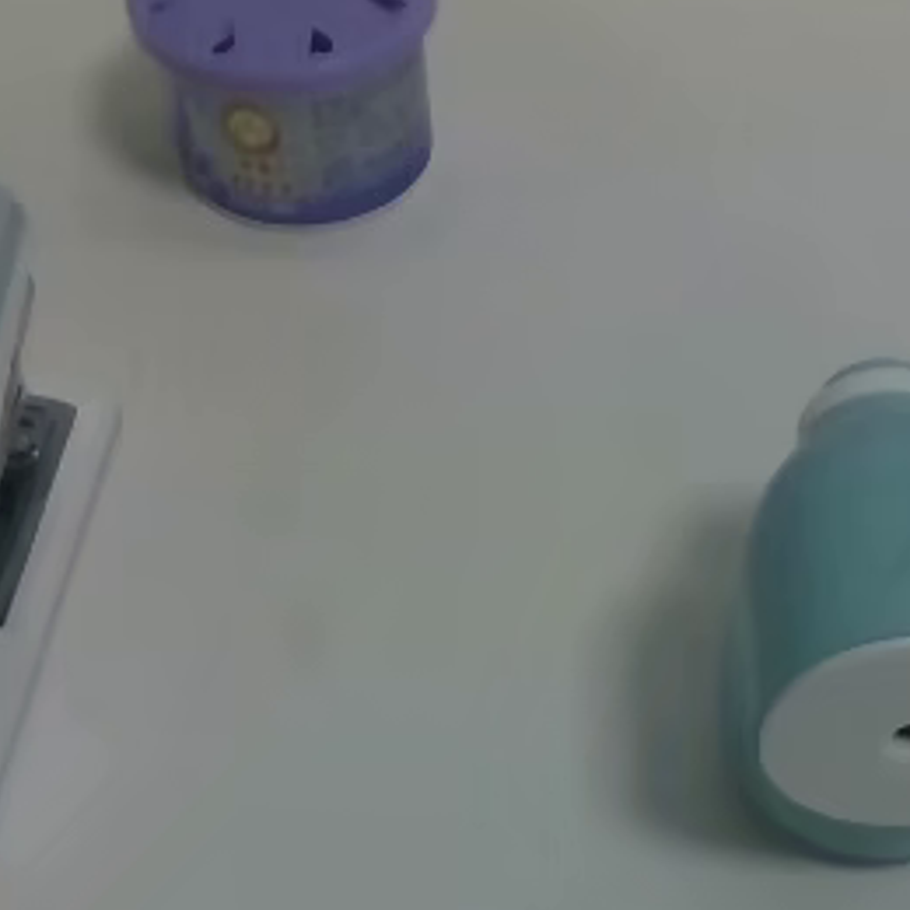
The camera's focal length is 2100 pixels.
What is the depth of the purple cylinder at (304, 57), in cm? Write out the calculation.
True size: about 6.2 cm
Edges: (155, 57), (421, 57)
Size in pixels = 421 - 155 = 266 px
Distance = focal length * true size / size in pixels = 2100 * 6.2 / 266 = 48.9 cm
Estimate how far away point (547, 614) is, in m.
0.47
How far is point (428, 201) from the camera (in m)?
0.55
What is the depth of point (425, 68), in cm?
53.0
